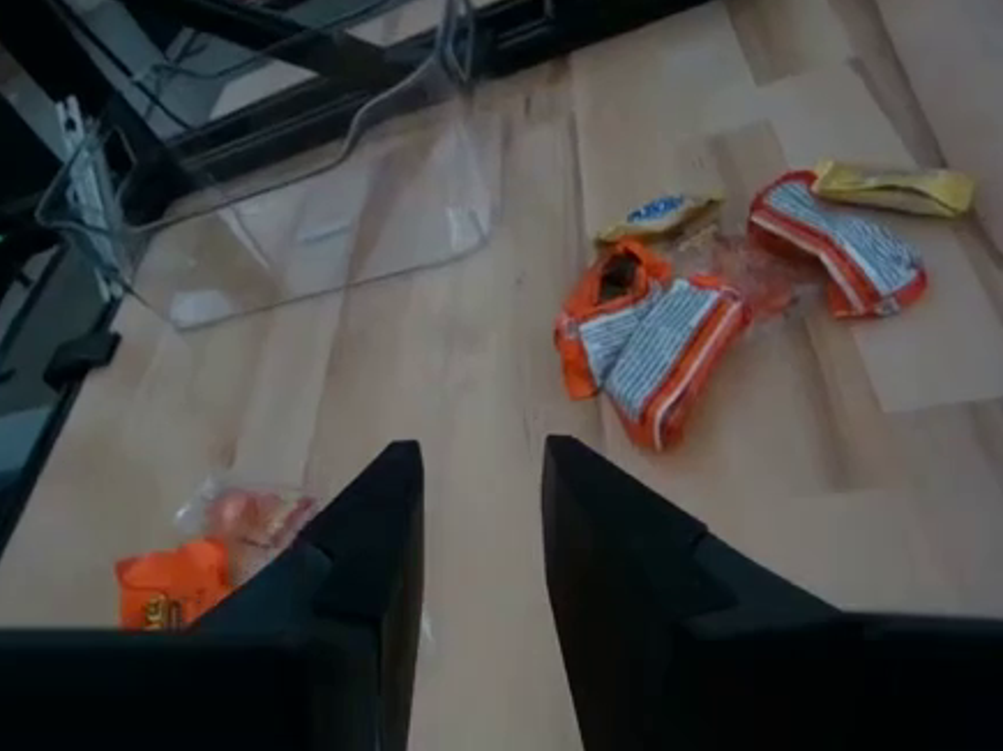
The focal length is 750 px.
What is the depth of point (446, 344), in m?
0.364
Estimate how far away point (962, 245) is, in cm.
27.4
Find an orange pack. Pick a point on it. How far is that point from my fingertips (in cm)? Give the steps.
Where the fingertips would meet: at (463, 468), depth ≈ 10.9 cm
Orange pack: at (870, 259), depth ≈ 26.9 cm
Forward = object depth - fingertip depth = 26.9 - 10.9 = 16.0 cm
Right of the fingertips ≈ 16.3 cm
Down from the fingertips ≈ -4.8 cm
Total distance = √(forward² + right² + down²) = √(16.0² + 16.3² + (-4.8)²) = 23.3 cm
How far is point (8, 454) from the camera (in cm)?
83.1
